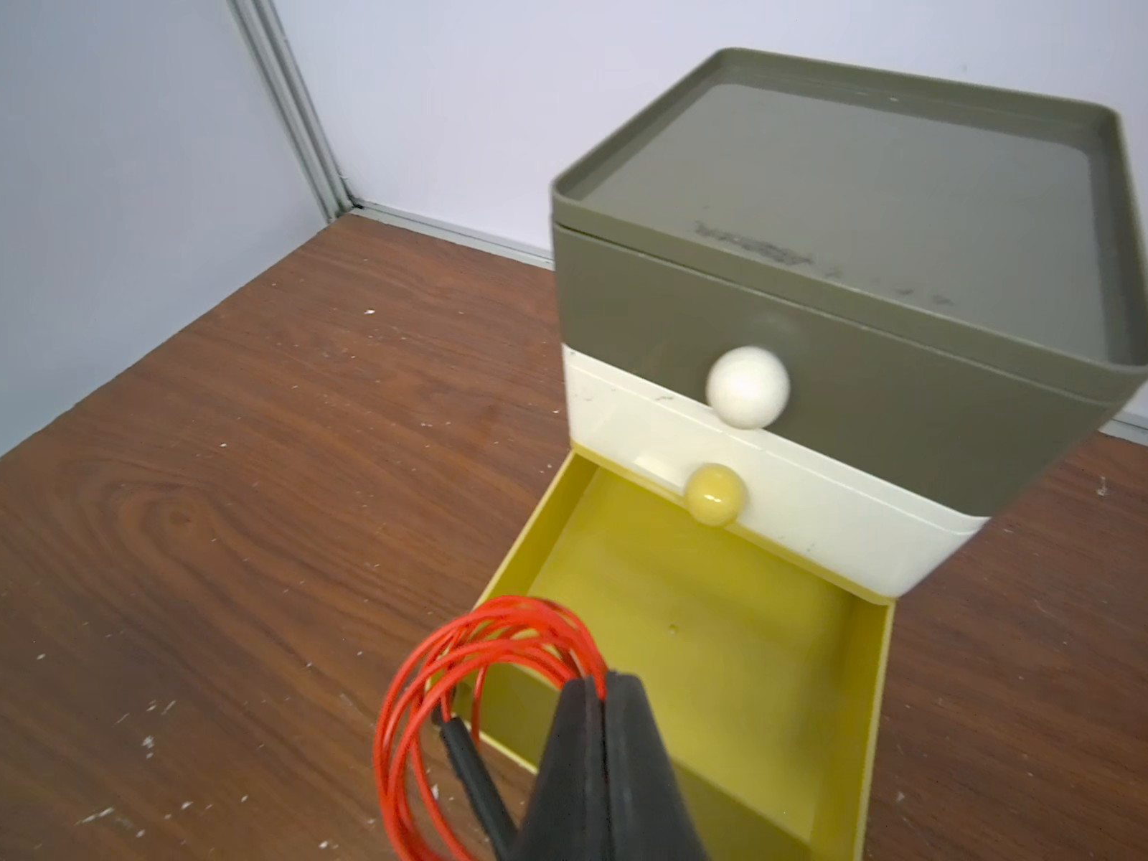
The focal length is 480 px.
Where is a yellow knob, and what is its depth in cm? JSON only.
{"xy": [714, 494], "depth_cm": 22.6}
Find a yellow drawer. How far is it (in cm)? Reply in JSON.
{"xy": [753, 647], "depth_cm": 29.7}
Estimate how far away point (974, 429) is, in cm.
15.9
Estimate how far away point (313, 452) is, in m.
0.415
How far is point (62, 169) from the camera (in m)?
0.421
